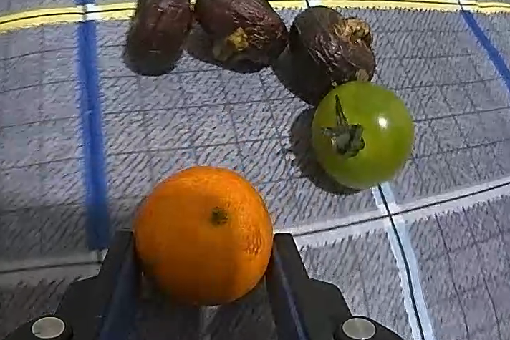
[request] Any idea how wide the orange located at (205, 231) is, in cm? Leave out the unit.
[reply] 3.6
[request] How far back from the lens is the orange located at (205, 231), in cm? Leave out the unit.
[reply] 10.4
